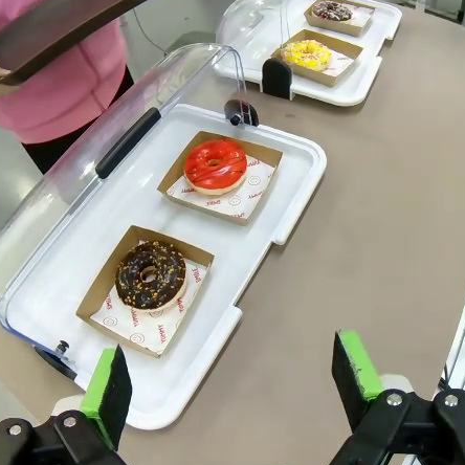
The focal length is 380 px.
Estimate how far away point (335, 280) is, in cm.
46.0
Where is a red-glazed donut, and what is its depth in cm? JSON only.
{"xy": [216, 163], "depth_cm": 54.2}
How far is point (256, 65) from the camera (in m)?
0.702
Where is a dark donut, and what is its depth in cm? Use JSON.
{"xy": [155, 258], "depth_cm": 47.0}
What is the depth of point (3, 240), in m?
0.346
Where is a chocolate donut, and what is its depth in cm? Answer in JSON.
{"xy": [330, 10], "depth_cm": 73.6}
